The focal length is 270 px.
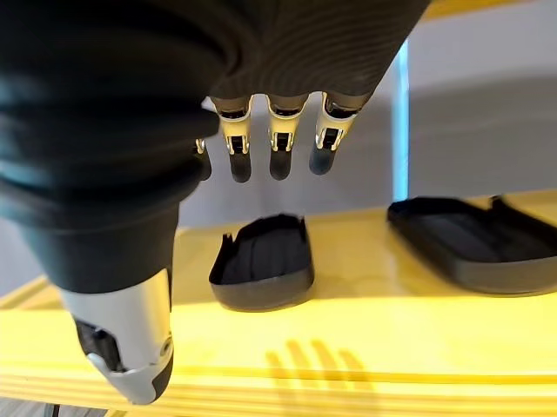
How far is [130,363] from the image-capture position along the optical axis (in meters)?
0.078

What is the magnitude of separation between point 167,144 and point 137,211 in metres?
0.015

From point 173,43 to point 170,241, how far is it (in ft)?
0.148

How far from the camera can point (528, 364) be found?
0.651 feet

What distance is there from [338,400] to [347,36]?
9.20 inches

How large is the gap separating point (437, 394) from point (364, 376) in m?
0.050

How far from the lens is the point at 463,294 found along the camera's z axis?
0.285 metres

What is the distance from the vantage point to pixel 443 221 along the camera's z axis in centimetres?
41.9

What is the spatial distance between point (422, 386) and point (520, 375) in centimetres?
6.7

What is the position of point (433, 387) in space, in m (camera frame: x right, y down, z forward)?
(0.123, 0.122, 0.201)

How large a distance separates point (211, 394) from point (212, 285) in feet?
0.383

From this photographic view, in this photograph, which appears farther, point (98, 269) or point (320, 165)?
point (320, 165)

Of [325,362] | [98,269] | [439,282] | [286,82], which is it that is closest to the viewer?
[98,269]

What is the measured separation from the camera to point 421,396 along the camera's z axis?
0.198 meters

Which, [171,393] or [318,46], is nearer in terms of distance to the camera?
[318,46]

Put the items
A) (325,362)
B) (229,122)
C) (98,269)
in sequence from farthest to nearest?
1. (325,362)
2. (229,122)
3. (98,269)

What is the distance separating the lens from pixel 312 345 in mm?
261

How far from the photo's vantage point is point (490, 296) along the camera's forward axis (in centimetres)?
27.2

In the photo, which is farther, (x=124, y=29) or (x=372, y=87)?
(x=372, y=87)

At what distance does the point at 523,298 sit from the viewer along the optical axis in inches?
10.21

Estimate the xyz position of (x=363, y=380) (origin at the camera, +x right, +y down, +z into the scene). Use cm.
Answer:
(7.7, 12.6, 21.8)

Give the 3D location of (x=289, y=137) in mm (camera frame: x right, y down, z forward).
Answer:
(15, -52, 170)

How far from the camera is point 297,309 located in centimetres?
31.5
